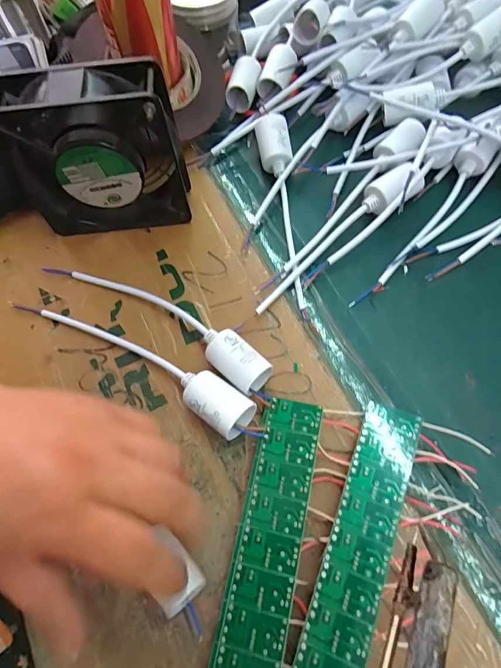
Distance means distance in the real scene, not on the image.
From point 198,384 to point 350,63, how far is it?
339 millimetres

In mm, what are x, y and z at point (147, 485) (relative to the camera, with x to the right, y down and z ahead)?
(-48, 70, 190)

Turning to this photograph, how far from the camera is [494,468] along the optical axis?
0.270m

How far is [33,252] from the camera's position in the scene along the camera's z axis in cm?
35.7

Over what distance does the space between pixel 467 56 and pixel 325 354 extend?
31.8cm

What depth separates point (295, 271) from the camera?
330 mm

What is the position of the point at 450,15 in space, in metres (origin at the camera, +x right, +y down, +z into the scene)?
(0.195, -0.311, 0.400)

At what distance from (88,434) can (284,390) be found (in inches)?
5.64

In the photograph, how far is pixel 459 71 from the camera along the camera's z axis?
0.398 metres

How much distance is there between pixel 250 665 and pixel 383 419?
159 mm

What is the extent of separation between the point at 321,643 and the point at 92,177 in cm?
33.3

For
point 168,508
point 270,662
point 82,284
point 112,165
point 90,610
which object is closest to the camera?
point 168,508

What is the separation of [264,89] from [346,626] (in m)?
0.426

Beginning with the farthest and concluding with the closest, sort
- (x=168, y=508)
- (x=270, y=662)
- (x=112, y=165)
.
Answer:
(x=112, y=165)
(x=270, y=662)
(x=168, y=508)

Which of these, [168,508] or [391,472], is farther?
[391,472]

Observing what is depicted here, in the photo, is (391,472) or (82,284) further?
(82,284)

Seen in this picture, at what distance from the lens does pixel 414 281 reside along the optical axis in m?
0.329

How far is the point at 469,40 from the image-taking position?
1.226ft

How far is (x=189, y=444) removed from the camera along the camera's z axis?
285mm

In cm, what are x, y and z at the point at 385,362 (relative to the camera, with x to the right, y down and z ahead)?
(10.1, 2.1, 30.5)

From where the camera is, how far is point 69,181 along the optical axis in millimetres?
307

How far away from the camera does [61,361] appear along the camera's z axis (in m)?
0.313

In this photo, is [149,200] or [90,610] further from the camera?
[149,200]
